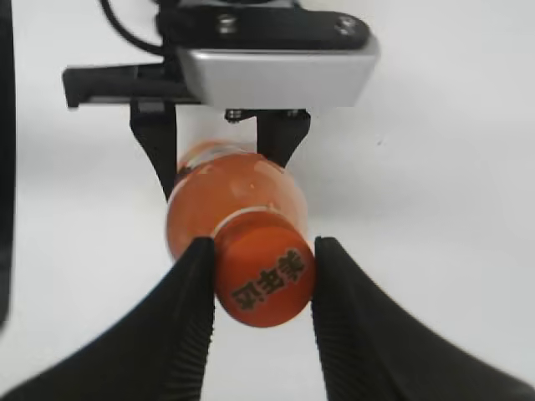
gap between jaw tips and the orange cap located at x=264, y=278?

1.1 centimetres

